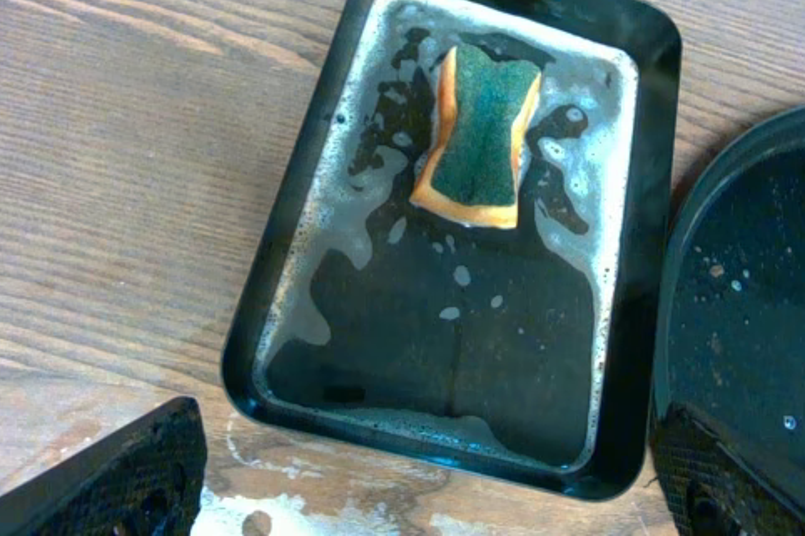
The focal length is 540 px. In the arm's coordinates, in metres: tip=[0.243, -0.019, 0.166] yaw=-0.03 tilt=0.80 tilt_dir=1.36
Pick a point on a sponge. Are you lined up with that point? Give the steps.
Sponge: pixel (488, 91)
Going straight down, the gripper lands at: (361, 421)
Offset right in the picture ≈ 0.056 m
Offset up in the picture ≈ 0.165 m
Picture right, in the arm's axes = (cos(yaw), sin(yaw)) = (cos(-0.03), sin(-0.03)) = (1.000, -0.030)
Picture up, in the arm's axes = (-sin(yaw), cos(yaw)) = (0.030, 1.000)
Move = offset right * picture right + offset up * picture up = 0.056 * (1.000, -0.030) + 0.165 * (0.030, 1.000) = (0.061, 0.163) m
New position = tip + move = (0.243, -0.019) + (0.061, 0.163) = (0.304, 0.144) m
Distance to move = sqrt(0.061^2 + 0.163^2) = 0.174 m
Lined up (within 0.02 m)? 0.174 >= 0.02, so no
